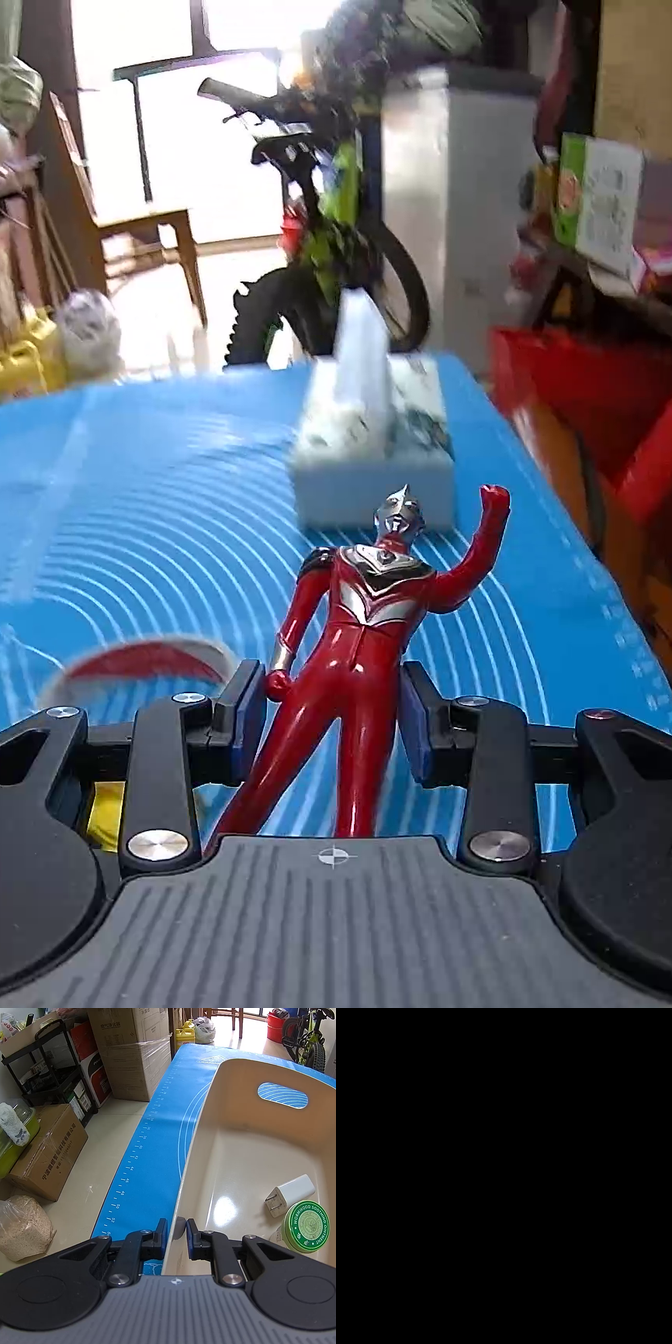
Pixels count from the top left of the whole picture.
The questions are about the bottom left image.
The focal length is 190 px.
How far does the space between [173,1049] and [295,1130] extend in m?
1.162

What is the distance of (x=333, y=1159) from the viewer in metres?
0.201

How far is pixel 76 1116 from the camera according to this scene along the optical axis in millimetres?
804

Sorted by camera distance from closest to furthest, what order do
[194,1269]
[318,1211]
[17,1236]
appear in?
[318,1211], [194,1269], [17,1236]

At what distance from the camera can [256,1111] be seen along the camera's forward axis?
259 millimetres

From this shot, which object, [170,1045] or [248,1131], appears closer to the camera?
[248,1131]

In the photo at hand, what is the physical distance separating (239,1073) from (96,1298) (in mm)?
268

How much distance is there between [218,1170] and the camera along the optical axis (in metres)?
0.254

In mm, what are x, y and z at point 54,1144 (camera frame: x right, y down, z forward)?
(-476, -130, 697)

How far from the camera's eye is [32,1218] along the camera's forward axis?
1.942 ft

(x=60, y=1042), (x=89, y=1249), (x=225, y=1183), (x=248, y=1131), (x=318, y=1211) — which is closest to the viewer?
(x=89, y=1249)

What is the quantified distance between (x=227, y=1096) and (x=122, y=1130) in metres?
0.750

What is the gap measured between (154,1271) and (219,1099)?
22.2cm

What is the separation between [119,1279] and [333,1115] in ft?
1.023

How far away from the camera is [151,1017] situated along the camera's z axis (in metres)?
0.690

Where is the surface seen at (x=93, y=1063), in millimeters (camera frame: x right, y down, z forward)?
(-397, -584, 833)

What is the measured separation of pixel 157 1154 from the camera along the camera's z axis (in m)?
0.281

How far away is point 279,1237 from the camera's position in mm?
158

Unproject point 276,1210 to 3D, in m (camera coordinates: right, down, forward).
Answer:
(0.127, 0.040, 0.199)

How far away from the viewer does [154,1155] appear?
0.280 metres

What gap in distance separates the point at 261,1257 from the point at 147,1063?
99.3 cm

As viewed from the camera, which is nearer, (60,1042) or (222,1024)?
(60,1042)

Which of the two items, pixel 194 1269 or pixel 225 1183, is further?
pixel 225 1183
